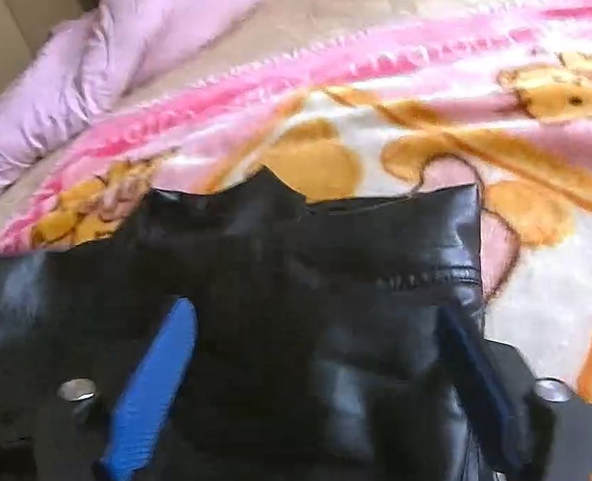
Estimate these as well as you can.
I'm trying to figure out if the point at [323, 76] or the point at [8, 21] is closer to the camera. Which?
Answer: the point at [323, 76]
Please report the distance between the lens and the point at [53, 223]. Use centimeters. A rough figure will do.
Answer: approx. 49cm
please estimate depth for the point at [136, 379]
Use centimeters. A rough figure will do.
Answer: approx. 8cm
